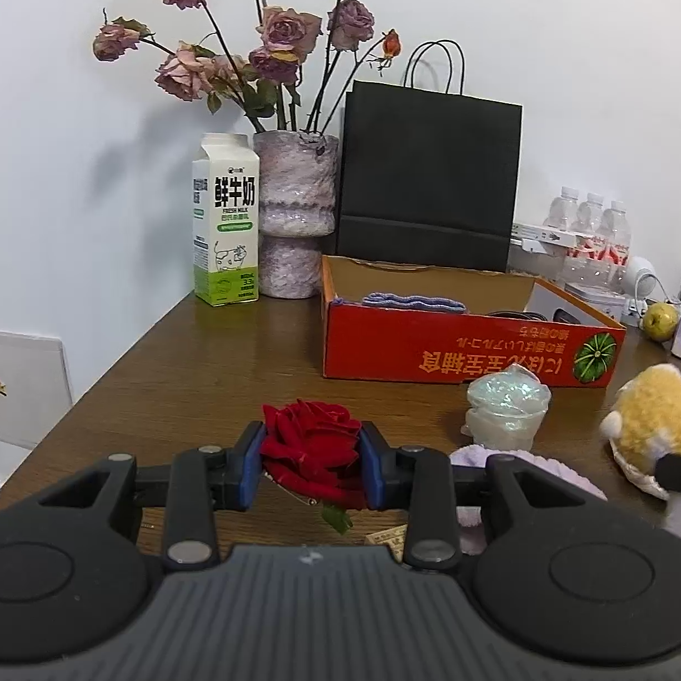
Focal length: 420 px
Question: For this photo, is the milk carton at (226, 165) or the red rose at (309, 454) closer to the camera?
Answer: the red rose

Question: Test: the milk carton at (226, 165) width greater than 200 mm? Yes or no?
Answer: no

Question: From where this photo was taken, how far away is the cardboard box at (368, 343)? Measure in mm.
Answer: 362 mm

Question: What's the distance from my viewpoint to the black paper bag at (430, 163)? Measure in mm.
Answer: 536 mm

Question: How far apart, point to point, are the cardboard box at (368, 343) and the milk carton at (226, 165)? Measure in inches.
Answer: 12.1 in

